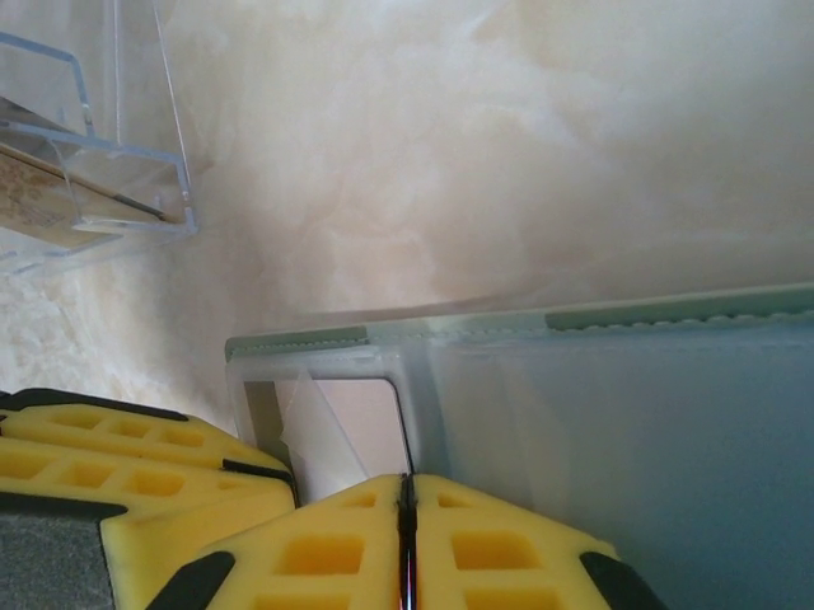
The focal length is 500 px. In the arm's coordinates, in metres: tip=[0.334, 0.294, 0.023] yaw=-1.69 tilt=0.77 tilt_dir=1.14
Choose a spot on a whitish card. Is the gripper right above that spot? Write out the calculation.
Whitish card: pixel (346, 435)
Where the gripper would land: (447, 474)
Offset right in the picture ≈ -0.023 m
Offset up in the picture ≈ 0.004 m
Picture right, in the arm's axes = (cos(yaw), sin(yaw)) = (cos(-1.69), sin(-1.69)) = (-0.119, -0.993)
Picture up, in the arm's axes = (-sin(yaw), cos(yaw)) = (0.993, -0.119)
Move = offset right × picture right + offset up × picture up = -0.023 × (-0.119, -0.993) + 0.004 × (0.993, -0.119) = (0.007, 0.022) m
Goal = tip + move = (0.334, 0.294) + (0.007, 0.022) = (0.341, 0.316) m
Distance to move = √(0.007² + 0.022²) = 0.023 m
Lined up (within 0.02 m)? 0.023 ≥ 0.02, so no
